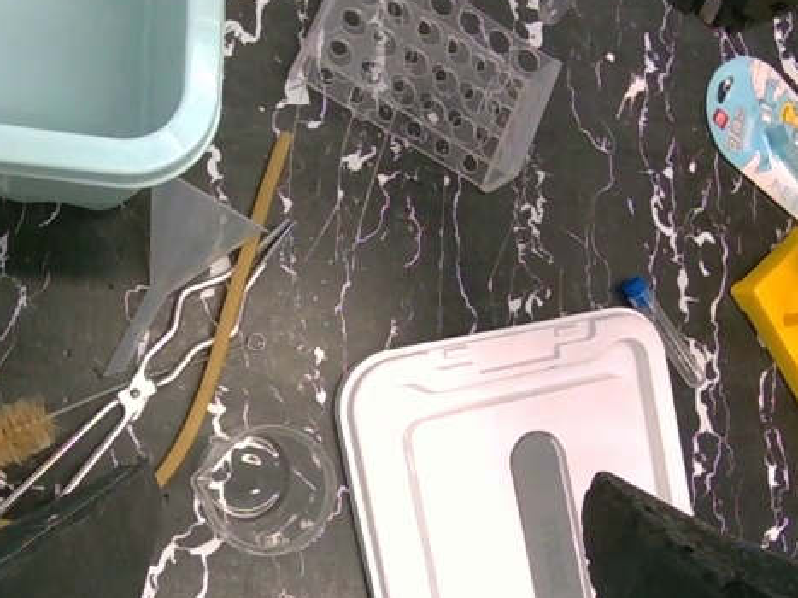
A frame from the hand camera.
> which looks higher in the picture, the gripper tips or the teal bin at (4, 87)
The teal bin at (4, 87) is higher in the picture.
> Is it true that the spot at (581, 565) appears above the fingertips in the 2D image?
No.
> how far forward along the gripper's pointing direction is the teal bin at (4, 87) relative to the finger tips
10 in in the pointing direction.
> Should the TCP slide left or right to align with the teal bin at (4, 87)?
Left, I think.
